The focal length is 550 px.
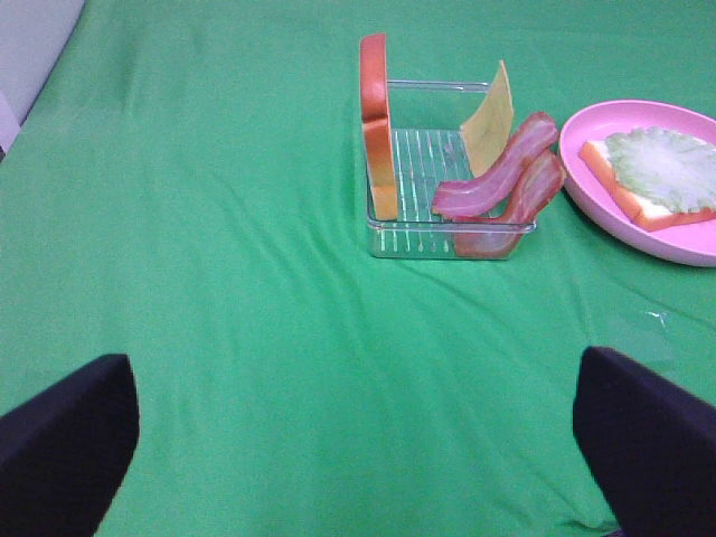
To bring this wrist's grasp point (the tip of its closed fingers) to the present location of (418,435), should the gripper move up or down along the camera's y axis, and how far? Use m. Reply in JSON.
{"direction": "down", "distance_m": 0.095}

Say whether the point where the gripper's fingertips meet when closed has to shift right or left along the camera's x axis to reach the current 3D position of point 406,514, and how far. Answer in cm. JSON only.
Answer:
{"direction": "right", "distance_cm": 3.1}

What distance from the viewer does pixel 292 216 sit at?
1.598ft

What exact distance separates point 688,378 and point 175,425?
36.3cm

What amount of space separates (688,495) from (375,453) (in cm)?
29.2

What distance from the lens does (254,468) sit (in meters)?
0.348

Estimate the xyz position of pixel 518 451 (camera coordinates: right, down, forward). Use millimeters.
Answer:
(106, 136, 364)

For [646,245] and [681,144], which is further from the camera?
[681,144]

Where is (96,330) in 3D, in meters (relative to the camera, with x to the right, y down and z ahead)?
(-0.188, 0.063, 0.404)

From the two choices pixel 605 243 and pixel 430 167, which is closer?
pixel 605 243

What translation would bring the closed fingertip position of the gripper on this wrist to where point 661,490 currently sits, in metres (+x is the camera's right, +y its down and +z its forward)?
(0.051, 0.009, -0.028)

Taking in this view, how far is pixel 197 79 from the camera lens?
610 millimetres

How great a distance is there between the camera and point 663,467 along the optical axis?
0.301 ft

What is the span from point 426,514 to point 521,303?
0.179 metres

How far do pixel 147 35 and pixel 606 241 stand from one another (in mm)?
556

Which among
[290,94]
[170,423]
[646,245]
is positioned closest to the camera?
[170,423]

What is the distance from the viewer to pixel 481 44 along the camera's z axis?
27.23 inches

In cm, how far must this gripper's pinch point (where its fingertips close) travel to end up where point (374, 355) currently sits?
28.7

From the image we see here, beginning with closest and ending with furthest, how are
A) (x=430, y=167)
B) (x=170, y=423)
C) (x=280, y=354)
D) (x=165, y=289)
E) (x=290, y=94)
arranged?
(x=170, y=423), (x=280, y=354), (x=165, y=289), (x=430, y=167), (x=290, y=94)

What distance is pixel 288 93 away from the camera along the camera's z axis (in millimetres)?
604

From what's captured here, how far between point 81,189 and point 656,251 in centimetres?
49.7

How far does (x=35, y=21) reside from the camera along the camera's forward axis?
57.5 centimetres

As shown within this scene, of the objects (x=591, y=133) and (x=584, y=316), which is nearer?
(x=584, y=316)

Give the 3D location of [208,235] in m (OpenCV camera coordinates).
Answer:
(-0.125, -0.007, 0.468)

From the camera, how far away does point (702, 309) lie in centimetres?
44.7

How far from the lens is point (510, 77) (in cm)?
64.7

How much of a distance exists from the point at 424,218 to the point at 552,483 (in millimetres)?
233
